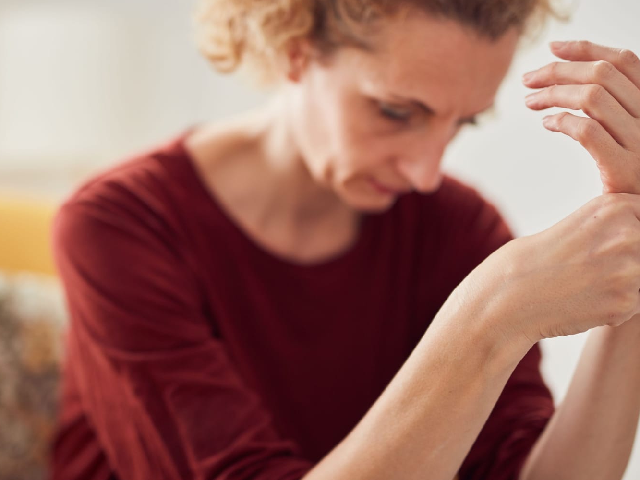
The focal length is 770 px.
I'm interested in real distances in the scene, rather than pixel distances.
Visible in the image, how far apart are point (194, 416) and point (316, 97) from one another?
1.20ft

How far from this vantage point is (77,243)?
0.86 metres

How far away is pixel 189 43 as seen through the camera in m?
2.60

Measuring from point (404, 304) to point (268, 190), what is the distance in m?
0.23

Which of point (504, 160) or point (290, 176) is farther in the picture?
point (504, 160)

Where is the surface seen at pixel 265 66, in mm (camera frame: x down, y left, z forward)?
(-212, 66, 937)

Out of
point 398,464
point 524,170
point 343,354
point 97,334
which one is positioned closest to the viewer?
point 398,464

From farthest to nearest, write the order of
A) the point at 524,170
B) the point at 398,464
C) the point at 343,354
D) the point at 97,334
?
the point at 524,170 → the point at 343,354 → the point at 97,334 → the point at 398,464

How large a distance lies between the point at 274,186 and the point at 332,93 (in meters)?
0.24

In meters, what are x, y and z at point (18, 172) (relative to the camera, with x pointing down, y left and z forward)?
(-0.20, 0.88, 2.22)

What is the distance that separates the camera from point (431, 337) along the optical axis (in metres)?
0.61

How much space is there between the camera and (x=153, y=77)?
7.17 feet

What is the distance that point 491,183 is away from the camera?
1.87 metres

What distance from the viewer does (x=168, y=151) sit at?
1.00m

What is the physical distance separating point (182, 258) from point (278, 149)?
220 mm

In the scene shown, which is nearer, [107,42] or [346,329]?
[346,329]

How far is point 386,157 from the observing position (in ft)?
2.70

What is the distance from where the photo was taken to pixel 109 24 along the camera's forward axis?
201 cm

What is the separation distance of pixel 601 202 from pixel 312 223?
532 mm

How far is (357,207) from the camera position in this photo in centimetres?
90

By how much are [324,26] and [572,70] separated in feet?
1.00

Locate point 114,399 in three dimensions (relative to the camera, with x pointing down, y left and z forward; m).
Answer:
(0.17, 0.22, 0.83)

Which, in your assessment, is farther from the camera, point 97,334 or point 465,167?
point 465,167
